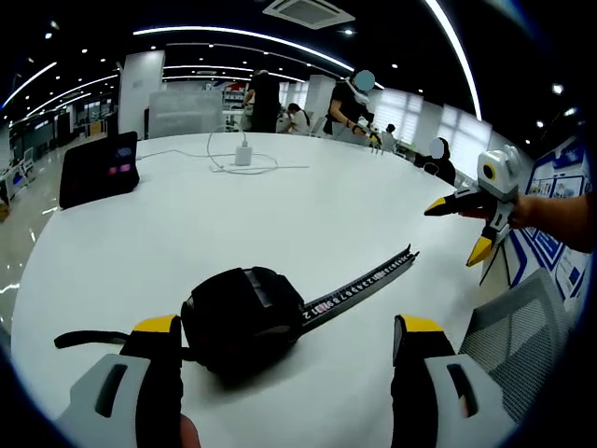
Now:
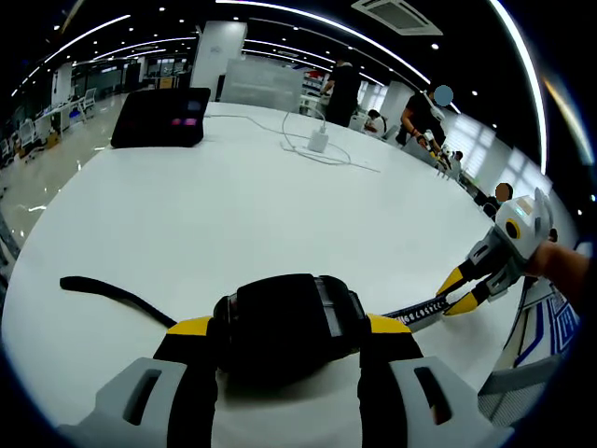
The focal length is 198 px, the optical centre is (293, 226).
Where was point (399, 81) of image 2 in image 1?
[319, 74]
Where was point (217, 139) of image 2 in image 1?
[152, 178]
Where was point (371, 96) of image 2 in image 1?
[294, 95]
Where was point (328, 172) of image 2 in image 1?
[258, 181]
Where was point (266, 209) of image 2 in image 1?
[207, 231]
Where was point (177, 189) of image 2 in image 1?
[128, 234]
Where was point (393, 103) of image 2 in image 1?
[316, 96]
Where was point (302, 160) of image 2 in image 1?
[232, 176]
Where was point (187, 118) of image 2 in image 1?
[122, 164]
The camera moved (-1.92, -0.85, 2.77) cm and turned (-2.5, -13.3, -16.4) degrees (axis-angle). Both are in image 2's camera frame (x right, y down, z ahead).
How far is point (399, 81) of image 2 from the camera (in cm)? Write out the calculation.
In image 1: (319, 74)
Lens distortion: too large to triangulate
Depth by eye ~ 412.5 cm
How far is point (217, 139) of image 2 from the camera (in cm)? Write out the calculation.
In image 1: (152, 178)
Lens distortion: too large to triangulate
Depth by eye ~ 40.6 cm
